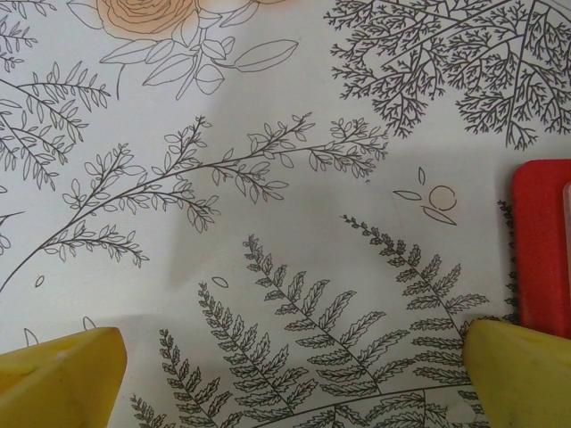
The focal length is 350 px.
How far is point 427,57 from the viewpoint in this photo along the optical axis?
10.2cm

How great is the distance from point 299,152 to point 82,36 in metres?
0.08

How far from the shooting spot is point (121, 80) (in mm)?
112

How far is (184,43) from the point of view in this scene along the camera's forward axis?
11.1cm

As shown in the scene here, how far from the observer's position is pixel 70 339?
8.3 cm

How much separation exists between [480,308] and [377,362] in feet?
0.10

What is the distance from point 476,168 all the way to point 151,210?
0.317 feet

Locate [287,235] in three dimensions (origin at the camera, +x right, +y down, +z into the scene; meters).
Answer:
(0.000, 0.006, 0.101)

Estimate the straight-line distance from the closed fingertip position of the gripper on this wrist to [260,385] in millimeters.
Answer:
18

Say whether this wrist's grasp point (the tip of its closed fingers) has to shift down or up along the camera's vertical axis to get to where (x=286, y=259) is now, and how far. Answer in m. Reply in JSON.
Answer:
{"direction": "up", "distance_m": 0.021}

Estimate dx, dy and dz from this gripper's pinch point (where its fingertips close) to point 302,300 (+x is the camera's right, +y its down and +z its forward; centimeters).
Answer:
(0.2, -1.0, 0.6)

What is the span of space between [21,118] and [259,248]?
0.298 ft

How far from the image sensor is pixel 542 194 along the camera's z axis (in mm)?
91

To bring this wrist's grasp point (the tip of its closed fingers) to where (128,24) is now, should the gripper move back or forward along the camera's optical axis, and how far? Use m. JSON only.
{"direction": "forward", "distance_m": 0.020}

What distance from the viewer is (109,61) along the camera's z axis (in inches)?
4.43

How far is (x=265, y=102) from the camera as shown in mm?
106

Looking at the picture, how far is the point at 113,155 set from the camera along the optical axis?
0.359 feet

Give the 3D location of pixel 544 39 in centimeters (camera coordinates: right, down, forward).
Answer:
(7.4, -5.0, 9.9)

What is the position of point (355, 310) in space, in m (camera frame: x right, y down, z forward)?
(0.019, 0.027, 0.097)

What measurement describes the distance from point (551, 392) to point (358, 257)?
5.0 cm

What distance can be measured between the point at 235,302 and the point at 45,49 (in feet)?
0.35

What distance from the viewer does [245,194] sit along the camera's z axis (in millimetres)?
104
